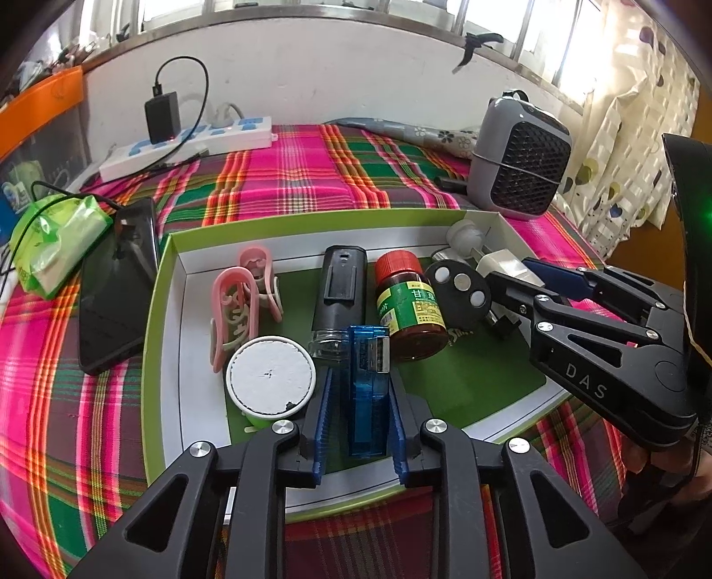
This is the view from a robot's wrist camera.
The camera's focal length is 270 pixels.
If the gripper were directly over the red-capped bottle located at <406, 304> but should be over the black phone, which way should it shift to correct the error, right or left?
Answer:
left
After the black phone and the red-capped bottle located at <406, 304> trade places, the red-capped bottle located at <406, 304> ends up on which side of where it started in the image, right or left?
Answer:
left
